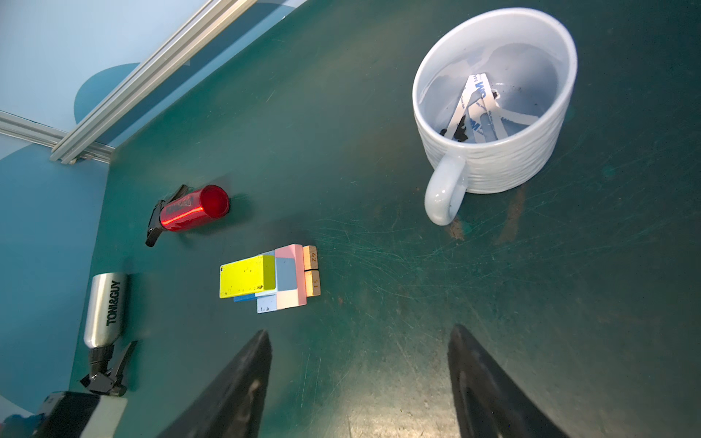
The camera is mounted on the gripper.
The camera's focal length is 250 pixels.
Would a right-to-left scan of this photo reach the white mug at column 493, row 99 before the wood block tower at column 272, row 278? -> yes
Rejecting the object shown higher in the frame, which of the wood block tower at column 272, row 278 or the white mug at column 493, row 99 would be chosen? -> the wood block tower
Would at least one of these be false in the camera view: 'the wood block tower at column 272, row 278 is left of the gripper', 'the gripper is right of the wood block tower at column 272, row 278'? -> no
